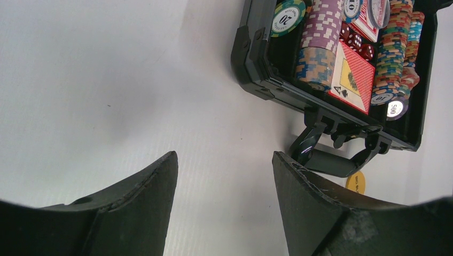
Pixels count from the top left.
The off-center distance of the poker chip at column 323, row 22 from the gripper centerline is 9cm right.
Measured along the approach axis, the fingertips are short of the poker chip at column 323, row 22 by 13cm.
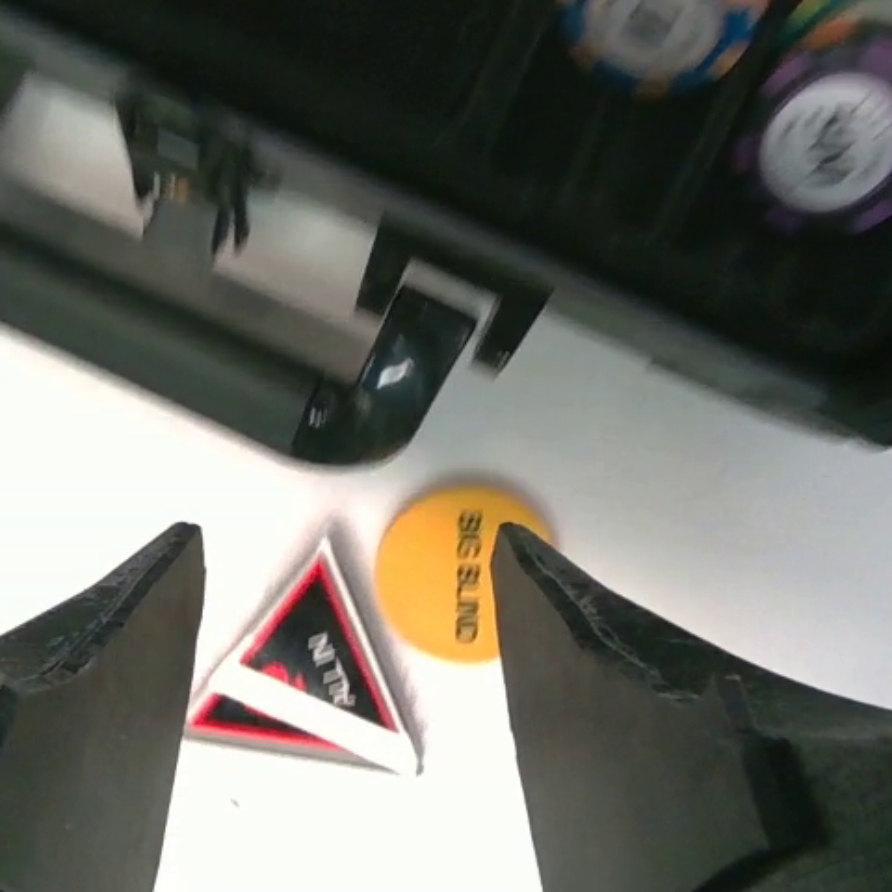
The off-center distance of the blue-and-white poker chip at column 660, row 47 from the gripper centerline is 7cm right.
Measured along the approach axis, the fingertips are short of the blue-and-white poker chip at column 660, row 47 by 9cm.
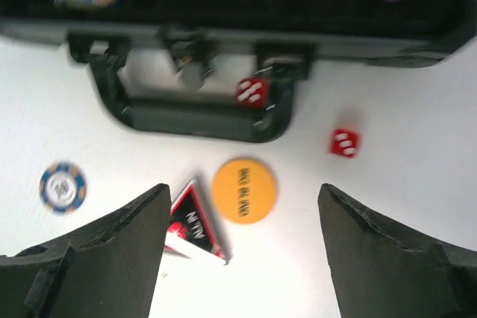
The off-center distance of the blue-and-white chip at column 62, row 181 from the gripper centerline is 15cm left.
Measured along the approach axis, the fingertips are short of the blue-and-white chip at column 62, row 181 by 6cm.
